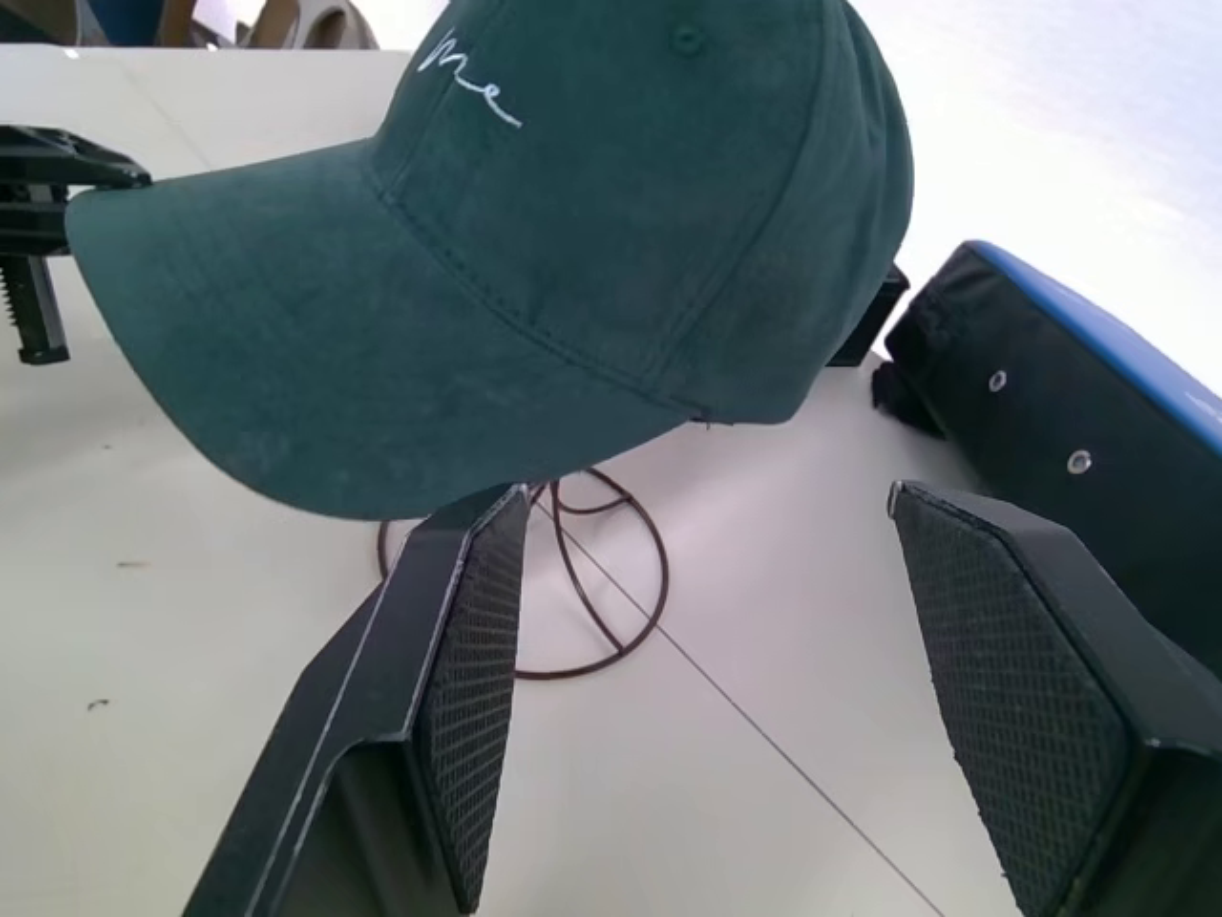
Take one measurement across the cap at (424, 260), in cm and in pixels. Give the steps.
Real span ~ 23.1 cm
Edges: (117, 341), (908, 135)
Span in pixels = sqrt((908 - 117)**2 + (341 - 135)**2) = 817 px
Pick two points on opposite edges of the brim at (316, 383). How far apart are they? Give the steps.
Real span ~ 8.1 cm
Edges: (237, 478), (429, 252)
Span in pixels = sqrt((429 - 237)**2 + (478 - 252)**2) = 297 px
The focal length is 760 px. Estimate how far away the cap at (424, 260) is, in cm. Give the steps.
Depth = focal length * real span / span in pixels = 760 * 23.1 / 817 = 21.5 cm
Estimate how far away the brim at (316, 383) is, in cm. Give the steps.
Depth = focal length * real span / span in pixels = 760 * 8.1 / 297 = 20.7 cm
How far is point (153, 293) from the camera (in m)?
0.203
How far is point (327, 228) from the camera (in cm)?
21.8
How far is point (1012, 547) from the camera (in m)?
0.076
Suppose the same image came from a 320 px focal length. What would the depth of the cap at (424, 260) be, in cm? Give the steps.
Depth = focal length * real span / span in pixels = 320 * 23.1 / 817 = 9.0 cm
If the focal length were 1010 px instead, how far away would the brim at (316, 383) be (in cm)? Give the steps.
Depth = focal length * real span / span in pixels = 1010 * 8.1 / 297 = 27.5 cm
